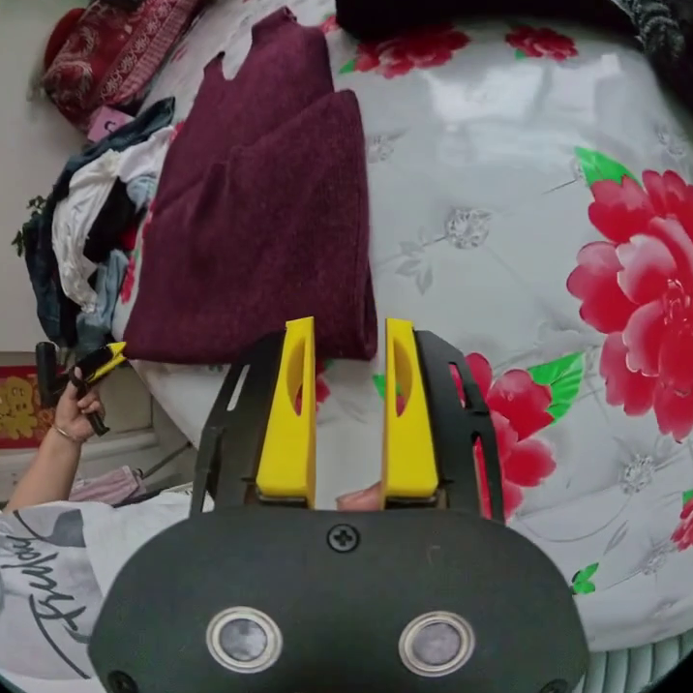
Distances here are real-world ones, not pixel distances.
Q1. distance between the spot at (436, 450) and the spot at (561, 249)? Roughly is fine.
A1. 7 inches

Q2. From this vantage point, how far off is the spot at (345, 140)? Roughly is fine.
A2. 9 inches

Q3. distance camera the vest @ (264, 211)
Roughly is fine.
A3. 11 inches

